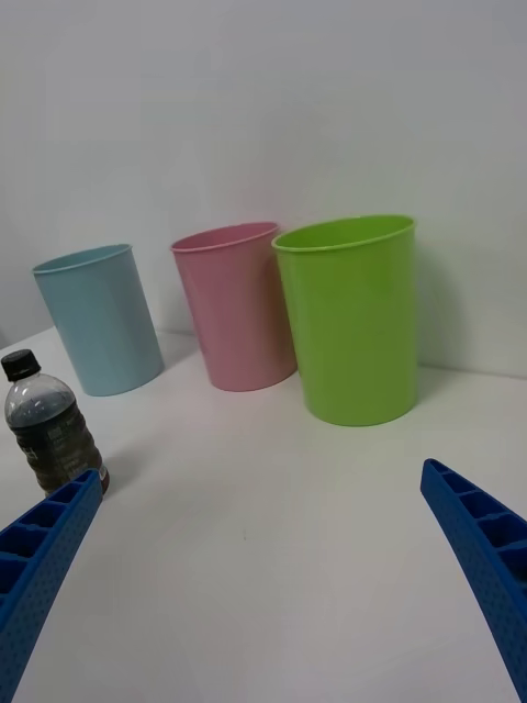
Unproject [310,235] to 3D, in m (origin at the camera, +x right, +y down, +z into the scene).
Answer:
(0.067, -0.156, 0.567)

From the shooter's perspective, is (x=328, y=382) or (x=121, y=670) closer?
(x=121, y=670)

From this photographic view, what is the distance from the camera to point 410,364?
0.51 meters

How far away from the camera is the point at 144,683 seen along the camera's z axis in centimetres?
30.0

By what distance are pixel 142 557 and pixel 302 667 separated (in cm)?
17.9

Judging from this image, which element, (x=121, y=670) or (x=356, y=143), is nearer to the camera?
(x=121, y=670)

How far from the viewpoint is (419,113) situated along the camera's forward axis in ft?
1.61

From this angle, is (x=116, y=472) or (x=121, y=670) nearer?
(x=121, y=670)

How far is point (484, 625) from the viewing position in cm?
29.4

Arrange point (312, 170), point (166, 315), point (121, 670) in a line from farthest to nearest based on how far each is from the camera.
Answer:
point (166, 315), point (312, 170), point (121, 670)

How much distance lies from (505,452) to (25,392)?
1.605ft

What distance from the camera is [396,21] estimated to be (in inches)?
18.33

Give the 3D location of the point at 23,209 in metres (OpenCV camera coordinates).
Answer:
(-0.594, -0.368, 1.080)

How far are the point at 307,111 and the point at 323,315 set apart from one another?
0.29 metres

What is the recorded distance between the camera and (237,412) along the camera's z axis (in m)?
0.61

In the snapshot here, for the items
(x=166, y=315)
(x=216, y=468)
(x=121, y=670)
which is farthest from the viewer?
(x=166, y=315)

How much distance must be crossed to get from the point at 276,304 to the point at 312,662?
43.0 centimetres

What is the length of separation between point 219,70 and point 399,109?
0.27 metres

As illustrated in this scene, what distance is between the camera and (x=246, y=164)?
2.133 feet

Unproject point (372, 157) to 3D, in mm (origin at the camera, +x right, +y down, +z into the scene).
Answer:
(144, -250, 544)

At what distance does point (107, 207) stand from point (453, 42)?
674mm

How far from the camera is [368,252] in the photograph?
428mm

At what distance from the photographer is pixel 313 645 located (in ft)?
0.99
